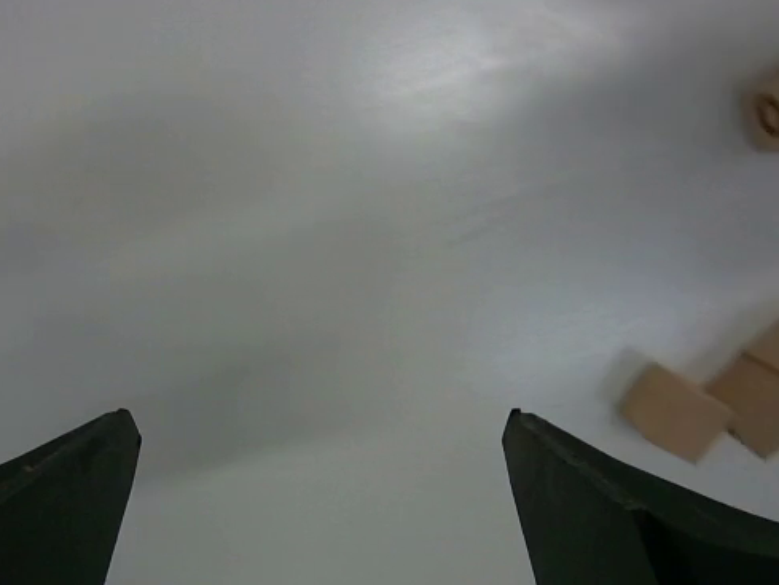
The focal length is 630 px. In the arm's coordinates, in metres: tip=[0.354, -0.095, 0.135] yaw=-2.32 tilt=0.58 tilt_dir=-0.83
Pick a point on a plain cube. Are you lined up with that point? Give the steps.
Plain cube: pixel (666, 408)
Where the gripper would land: (312, 306)
Offset right in the image ≈ 0.164 m
Offset up in the image ≈ -0.050 m
Image right, in the arm's axes = (cos(yaw), sin(yaw)) = (cos(-2.32), sin(-2.32)) = (-0.681, -0.732)
Image up, in the arm's axes = (-sin(yaw), cos(yaw)) = (0.732, -0.681)
Move = offset right × image right + offset up × image up = 0.164 × (-0.681, -0.732) + (-0.050) × (0.732, -0.681) = (-0.148, -0.086) m
Goal = tip + move = (0.354, -0.095) + (-0.148, -0.086) = (0.206, -0.181) m
Distance to move = √((-0.148)² + (-0.086)²) = 0.171 m
Lined up (within 0.02 m)? 0.171 ≥ 0.02, so no
